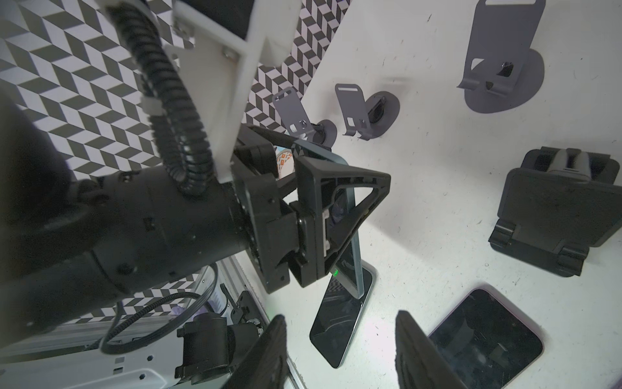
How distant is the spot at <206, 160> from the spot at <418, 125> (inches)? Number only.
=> 13.0
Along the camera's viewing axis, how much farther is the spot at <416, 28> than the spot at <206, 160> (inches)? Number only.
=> 11.9
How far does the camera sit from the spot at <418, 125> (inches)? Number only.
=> 13.4
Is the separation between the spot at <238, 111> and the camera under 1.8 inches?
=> no
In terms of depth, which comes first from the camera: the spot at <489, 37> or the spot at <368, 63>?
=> spot at <489, 37>
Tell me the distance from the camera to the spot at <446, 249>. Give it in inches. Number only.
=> 10.9
